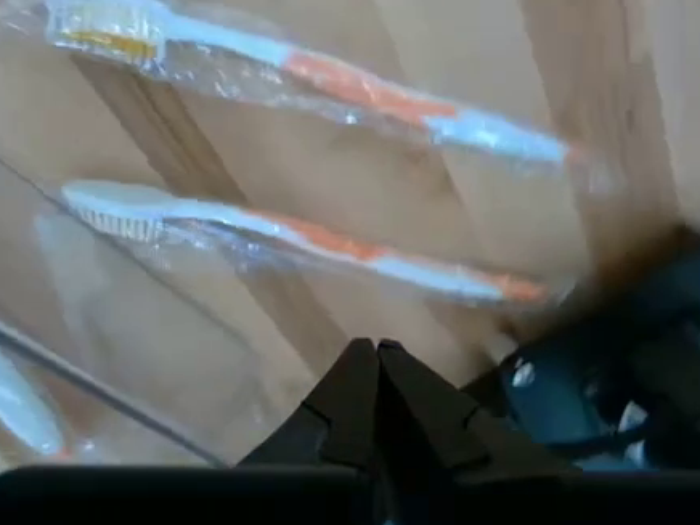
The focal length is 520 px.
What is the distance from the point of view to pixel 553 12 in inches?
7.05

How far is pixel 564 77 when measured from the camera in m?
0.191

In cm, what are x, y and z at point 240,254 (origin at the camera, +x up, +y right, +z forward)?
(0.3, -4.0, 18.6)

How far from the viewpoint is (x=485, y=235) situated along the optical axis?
0.212 meters

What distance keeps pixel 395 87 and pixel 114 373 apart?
0.477 feet

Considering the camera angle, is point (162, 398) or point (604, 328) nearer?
point (162, 398)

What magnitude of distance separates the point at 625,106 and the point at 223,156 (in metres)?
0.152

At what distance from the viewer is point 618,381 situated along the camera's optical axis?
0.723 ft

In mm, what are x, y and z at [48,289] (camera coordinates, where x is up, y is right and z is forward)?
(-9, -102, 172)

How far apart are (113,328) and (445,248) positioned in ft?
0.424

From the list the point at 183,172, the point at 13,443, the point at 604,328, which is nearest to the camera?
the point at 183,172

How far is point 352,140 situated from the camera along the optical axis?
0.588ft

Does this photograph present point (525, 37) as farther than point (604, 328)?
No

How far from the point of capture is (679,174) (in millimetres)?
225

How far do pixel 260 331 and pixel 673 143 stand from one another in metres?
0.183

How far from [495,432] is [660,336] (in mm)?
192

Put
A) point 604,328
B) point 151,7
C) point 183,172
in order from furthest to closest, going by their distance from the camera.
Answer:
point 604,328
point 183,172
point 151,7

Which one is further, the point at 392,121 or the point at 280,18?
the point at 392,121

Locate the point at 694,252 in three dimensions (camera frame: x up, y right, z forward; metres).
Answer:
(0.004, 0.143, 0.223)

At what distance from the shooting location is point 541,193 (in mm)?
211

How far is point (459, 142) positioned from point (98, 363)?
0.156 meters

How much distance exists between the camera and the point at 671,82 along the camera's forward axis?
204 millimetres

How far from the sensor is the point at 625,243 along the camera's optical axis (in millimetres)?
234
